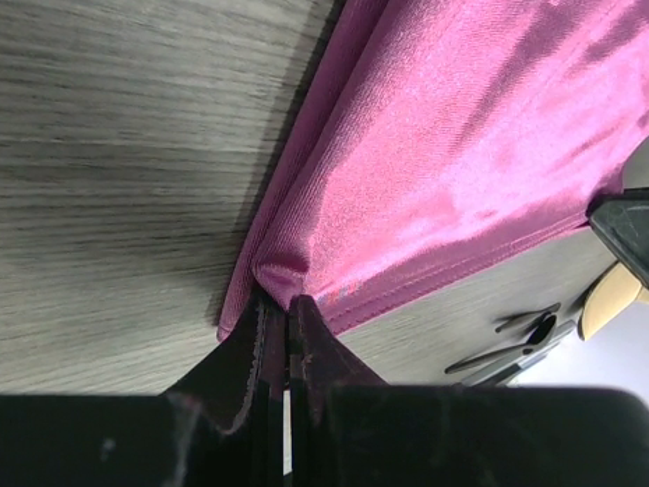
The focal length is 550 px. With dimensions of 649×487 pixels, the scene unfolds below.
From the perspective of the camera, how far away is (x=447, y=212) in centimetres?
18.6

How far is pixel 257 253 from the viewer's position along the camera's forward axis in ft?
0.433

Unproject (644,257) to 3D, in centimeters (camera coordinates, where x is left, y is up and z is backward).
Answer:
(-16.8, -0.7, -29.6)

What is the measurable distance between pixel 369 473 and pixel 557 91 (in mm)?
175

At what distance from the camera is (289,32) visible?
0.093 m

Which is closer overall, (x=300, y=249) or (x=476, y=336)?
(x=300, y=249)

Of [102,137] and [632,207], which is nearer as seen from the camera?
[102,137]

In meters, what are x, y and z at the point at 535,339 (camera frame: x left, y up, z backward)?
(-0.210, -0.096, -0.560)

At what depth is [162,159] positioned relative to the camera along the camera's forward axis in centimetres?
9.5

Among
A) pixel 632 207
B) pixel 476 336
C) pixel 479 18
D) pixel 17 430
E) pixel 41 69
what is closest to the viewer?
pixel 17 430

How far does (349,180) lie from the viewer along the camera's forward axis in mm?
133

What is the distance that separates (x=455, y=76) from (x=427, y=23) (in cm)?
3.0

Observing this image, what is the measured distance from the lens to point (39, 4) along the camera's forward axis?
2.54 inches

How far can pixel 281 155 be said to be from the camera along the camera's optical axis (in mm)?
115

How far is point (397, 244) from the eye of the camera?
17.7cm

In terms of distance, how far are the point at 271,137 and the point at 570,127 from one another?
0.144 metres

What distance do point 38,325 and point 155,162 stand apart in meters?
0.042

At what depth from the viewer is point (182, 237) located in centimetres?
11.4

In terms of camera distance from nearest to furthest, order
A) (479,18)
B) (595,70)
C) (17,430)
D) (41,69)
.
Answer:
(17,430) → (41,69) → (479,18) → (595,70)

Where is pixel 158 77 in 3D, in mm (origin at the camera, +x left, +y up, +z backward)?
(26, 26, -83)

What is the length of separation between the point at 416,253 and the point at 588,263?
362 millimetres

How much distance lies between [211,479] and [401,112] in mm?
100

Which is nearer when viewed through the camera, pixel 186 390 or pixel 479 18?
pixel 186 390
